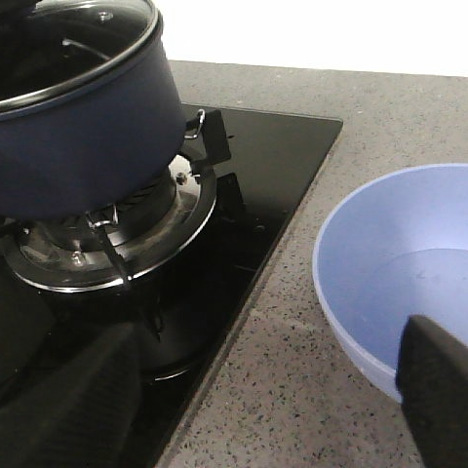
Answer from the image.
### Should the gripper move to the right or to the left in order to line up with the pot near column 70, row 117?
Left.

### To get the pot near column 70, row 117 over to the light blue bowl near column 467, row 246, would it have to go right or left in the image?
Right.

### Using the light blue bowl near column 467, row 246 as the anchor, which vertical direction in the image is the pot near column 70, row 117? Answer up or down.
Up.

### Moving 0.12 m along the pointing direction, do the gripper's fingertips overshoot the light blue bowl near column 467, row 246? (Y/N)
N.

